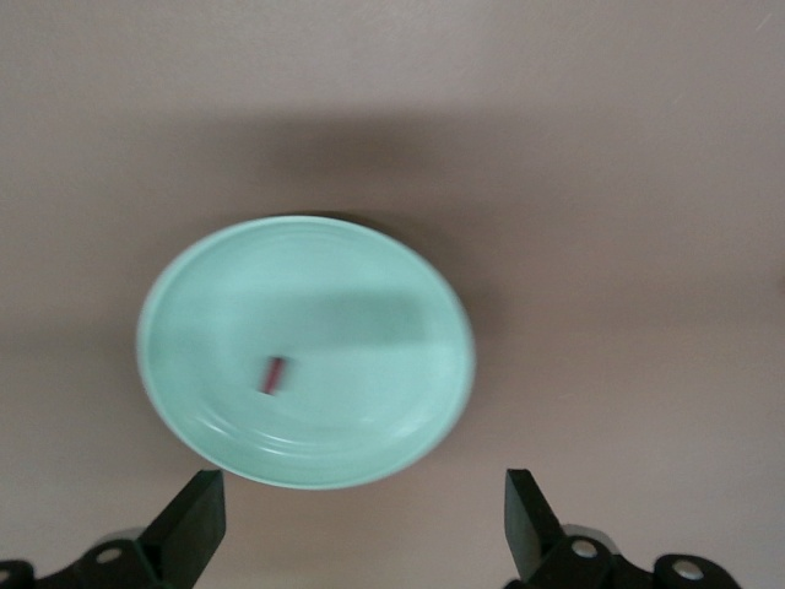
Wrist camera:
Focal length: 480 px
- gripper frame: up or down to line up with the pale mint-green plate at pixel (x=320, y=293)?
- Up.
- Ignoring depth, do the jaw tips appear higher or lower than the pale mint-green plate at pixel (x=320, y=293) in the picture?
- Lower.
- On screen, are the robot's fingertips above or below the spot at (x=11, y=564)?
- Above.
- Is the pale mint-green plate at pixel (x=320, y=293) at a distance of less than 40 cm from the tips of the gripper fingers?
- Yes.
